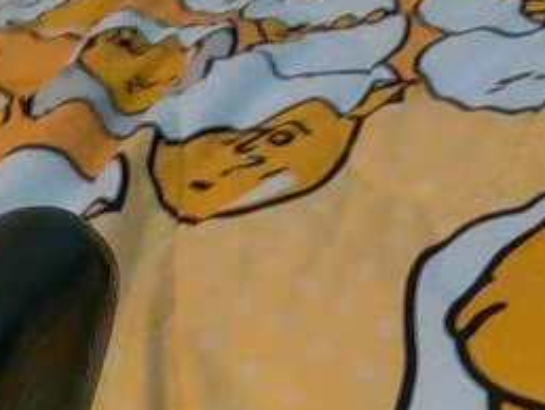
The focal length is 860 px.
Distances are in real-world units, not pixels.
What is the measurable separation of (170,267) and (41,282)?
331 mm

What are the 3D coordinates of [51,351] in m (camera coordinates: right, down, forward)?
(-0.021, 0.014, 0.081)

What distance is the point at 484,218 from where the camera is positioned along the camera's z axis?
409 mm

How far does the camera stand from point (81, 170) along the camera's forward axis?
500 millimetres

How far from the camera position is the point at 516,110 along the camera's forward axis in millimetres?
500

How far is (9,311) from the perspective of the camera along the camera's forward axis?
0.252 ft

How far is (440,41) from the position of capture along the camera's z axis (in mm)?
613

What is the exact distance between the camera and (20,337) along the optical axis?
7.5 centimetres

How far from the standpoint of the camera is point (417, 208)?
42.8 centimetres

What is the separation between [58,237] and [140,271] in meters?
0.316

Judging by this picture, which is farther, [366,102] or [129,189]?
[366,102]

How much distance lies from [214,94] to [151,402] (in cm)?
29.4

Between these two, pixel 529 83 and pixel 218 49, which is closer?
pixel 529 83

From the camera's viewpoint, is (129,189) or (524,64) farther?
(524,64)

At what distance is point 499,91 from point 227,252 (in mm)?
216

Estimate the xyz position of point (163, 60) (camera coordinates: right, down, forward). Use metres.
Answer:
(-0.082, -0.109, 0.655)

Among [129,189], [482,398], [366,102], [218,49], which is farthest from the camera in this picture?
[218,49]

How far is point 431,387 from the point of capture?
0.318 metres

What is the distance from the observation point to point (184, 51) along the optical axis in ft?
2.193

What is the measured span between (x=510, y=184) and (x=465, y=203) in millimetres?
26

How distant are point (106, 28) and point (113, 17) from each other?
0.026 metres

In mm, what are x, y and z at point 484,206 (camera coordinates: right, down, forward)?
(105, 1, 418)

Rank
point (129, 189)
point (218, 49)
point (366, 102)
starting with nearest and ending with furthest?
point (129, 189)
point (366, 102)
point (218, 49)
